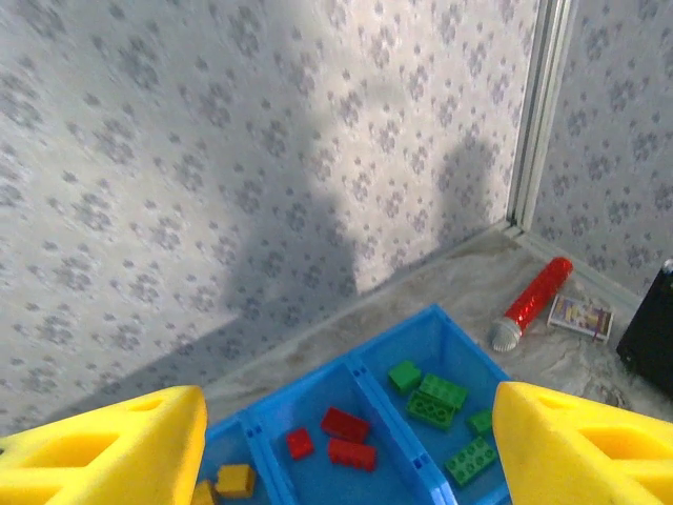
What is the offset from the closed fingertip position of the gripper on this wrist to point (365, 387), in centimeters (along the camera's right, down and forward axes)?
(2.9, 13.8, 43.7)

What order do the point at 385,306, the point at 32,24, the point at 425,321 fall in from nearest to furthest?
the point at 32,24
the point at 425,321
the point at 385,306

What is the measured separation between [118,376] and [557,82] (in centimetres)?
85.5

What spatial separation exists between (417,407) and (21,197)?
21.93 inches

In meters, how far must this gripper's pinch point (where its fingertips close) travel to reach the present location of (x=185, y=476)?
0.036

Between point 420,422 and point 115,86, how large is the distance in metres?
0.570

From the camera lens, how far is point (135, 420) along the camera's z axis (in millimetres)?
73

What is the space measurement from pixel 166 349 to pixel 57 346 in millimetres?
143

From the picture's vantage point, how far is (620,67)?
611 mm

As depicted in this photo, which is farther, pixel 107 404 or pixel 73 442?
pixel 107 404

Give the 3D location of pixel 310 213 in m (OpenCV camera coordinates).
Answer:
(-0.047, -0.061, 0.633)

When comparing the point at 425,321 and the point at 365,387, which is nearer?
the point at 365,387

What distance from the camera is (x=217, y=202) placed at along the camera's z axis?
543 millimetres

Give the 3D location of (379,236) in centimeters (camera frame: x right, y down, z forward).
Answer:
(6.7, -3.0, 74.1)

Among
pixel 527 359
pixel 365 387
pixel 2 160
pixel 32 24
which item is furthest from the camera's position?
pixel 527 359

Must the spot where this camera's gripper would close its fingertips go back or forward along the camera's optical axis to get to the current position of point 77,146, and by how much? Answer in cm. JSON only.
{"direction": "forward", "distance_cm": 33.6}

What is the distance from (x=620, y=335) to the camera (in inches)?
25.89

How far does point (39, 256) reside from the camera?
0.465 meters

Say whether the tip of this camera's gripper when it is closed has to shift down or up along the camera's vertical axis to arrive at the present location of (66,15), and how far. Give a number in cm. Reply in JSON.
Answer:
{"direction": "up", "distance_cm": 25.1}

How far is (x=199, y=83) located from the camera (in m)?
0.457

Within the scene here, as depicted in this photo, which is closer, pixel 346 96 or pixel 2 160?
pixel 2 160

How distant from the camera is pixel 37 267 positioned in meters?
0.469

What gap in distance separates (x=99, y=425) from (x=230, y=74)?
469 mm

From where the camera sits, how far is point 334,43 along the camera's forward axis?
0.511 m

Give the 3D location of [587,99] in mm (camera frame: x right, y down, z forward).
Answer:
(408, -255, 678)

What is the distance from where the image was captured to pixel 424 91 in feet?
2.034

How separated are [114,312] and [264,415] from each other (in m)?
0.243
